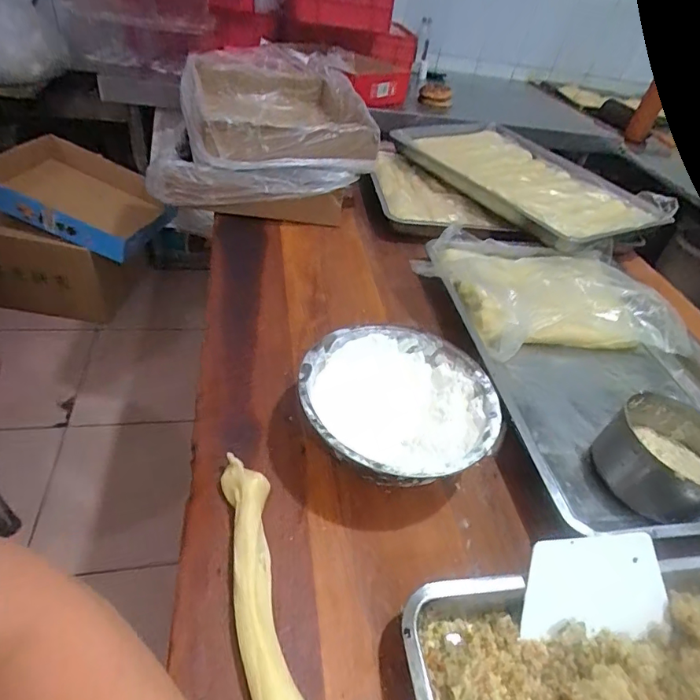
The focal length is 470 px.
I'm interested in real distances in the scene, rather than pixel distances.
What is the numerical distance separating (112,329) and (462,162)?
4.310ft

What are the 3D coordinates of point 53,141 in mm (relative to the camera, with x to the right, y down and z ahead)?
(-898, -633, 1422)

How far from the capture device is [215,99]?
110.1 cm

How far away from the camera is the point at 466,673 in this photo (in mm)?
374

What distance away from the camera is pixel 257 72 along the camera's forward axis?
1118mm

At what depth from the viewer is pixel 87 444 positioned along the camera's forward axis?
1.28 metres

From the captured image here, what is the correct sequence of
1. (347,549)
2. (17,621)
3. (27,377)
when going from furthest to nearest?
(27,377), (347,549), (17,621)

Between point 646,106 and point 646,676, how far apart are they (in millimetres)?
1922

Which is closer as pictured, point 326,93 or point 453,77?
point 326,93

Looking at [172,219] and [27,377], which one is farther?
[172,219]

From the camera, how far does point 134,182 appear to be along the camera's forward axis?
1.49 metres

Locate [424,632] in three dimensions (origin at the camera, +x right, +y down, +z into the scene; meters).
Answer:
(0.065, 0.246, 0.409)

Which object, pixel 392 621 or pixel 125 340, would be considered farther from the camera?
pixel 125 340

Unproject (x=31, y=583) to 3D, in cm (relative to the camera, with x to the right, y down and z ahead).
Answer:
(-18.0, 13.2, 26.5)

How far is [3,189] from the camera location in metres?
1.35

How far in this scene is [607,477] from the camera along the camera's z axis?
0.57m

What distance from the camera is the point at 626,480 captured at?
549mm

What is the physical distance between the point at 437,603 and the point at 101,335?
1.59m

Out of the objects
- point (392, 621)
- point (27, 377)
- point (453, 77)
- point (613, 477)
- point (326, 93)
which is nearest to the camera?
point (392, 621)

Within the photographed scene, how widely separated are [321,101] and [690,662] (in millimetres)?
1340

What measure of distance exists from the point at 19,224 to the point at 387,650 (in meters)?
1.58

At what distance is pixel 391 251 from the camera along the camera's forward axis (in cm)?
94.1

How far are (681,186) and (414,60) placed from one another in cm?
120.6
